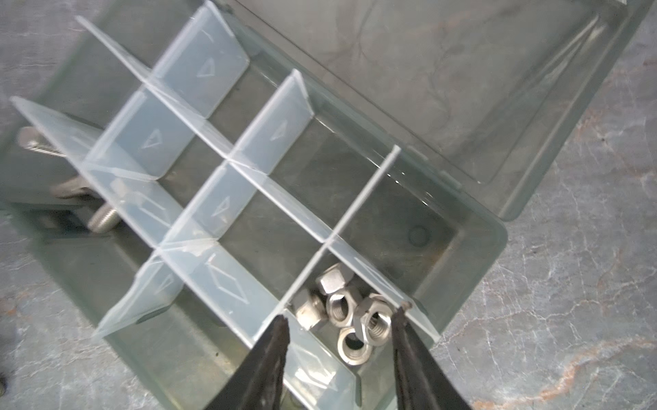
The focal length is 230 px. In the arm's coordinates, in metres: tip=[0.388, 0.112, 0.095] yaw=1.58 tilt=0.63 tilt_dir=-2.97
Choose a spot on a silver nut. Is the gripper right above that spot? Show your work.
Silver nut: pixel (373, 313)
Where the gripper would land: (345, 294)
Gap right in the image ≈ 0.019 m
Gap up in the image ≈ -0.011 m
Image right, in the arm's axes = (cos(yaw), sin(yaw)) = (cos(1.58), sin(1.58)) = (-0.009, 1.000)
Image up, in the arm's axes = (-sin(yaw), cos(yaw)) = (-1.000, -0.009)
Move = gap right × image right + gap up × image up = 0.019 × (-0.009, 1.000) + (-0.011) × (-1.000, -0.009) = (0.011, 0.019) m
Target = tip + move = (0.388, 0.112) + (0.011, 0.019) = (0.399, 0.131) m
Distance to move = √(0.011² + 0.019²) = 0.022 m
Lined up (within 0.02 m)? 0.022 ≥ 0.02, so no
